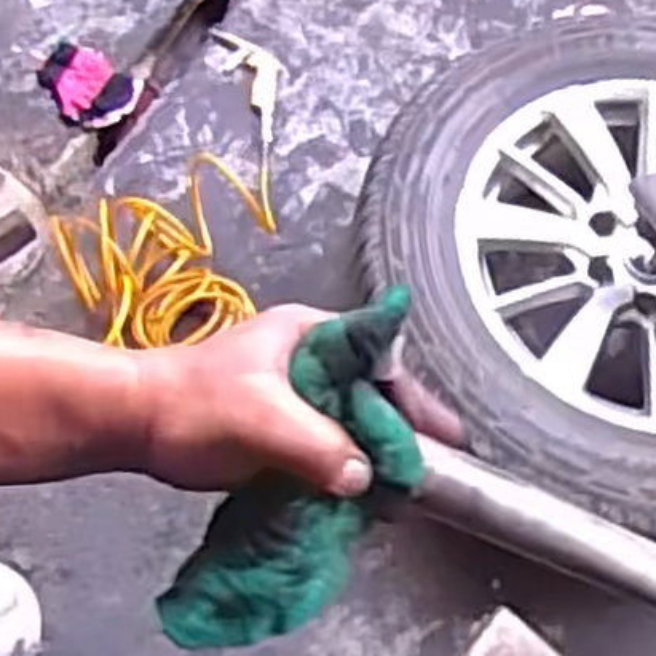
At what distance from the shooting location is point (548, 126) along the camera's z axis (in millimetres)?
1464

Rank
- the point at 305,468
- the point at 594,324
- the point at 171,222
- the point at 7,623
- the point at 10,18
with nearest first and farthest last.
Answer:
the point at 305,468, the point at 7,623, the point at 594,324, the point at 171,222, the point at 10,18

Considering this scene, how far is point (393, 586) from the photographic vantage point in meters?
1.43

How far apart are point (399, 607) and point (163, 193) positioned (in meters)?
0.66

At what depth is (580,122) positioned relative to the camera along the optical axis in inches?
57.99

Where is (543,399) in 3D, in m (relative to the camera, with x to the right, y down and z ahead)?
(0.247, 0.081, 1.313)

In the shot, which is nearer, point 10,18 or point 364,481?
point 364,481

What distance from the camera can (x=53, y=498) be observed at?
4.789ft

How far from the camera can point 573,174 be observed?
1.45 metres

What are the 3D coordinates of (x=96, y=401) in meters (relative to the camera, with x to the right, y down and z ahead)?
(-0.098, 0.031, 0.484)

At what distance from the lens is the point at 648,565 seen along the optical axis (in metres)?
0.55

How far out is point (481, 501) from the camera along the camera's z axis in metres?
0.53

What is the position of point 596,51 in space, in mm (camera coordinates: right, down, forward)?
(360, -371, 1498)

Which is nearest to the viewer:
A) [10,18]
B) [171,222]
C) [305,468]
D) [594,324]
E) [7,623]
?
[305,468]

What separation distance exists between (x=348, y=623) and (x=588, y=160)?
2.137 ft

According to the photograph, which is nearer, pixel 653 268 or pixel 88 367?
pixel 88 367

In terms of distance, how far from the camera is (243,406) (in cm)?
46.5

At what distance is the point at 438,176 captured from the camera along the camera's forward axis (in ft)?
4.64

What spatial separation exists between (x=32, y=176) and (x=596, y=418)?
852 mm

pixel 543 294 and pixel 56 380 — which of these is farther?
pixel 543 294

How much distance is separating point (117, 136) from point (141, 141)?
0.166 feet

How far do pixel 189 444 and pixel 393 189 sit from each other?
95.5cm

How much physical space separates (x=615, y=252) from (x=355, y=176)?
1.464ft
